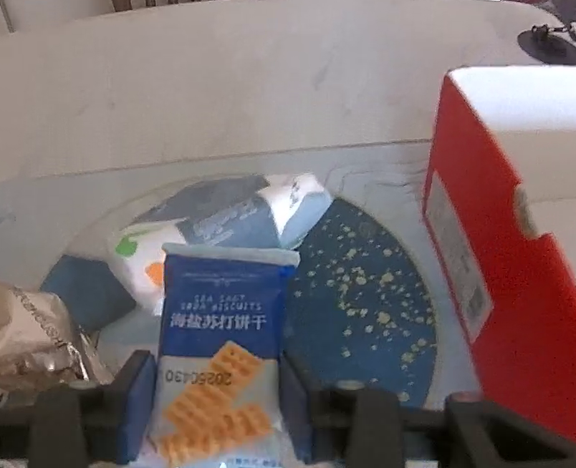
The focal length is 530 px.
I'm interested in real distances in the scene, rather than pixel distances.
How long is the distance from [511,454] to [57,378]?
8.94 inches

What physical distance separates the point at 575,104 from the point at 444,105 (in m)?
0.100

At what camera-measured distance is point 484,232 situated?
257 mm

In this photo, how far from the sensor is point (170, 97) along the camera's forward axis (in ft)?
1.514

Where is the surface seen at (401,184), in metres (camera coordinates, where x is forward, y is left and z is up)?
(0.378, -0.082, 0.036)

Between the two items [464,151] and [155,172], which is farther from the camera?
[155,172]

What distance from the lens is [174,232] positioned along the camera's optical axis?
0.823ft

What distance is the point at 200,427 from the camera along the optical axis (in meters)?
0.133

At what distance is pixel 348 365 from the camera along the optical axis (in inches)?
11.17

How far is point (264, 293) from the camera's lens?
16.1 centimetres

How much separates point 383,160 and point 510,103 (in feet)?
0.397

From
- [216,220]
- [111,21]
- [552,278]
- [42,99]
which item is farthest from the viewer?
[111,21]

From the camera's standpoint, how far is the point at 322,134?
0.420 m

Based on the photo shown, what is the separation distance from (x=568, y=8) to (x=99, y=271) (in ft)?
9.472

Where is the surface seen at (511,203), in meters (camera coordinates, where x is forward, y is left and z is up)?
(0.225, -0.101, 0.014)

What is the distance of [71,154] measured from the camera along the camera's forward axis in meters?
0.414

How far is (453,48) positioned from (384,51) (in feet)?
0.253

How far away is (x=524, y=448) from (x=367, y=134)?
1.185 ft

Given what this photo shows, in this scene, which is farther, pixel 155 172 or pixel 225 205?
pixel 155 172

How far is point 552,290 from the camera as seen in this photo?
194mm

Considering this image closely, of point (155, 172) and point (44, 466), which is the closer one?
point (44, 466)

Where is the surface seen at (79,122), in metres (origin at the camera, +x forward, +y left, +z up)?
(0.442, 0.185, 0.101)

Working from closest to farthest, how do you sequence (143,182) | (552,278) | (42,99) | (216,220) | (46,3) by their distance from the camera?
(552,278), (216,220), (143,182), (42,99), (46,3)
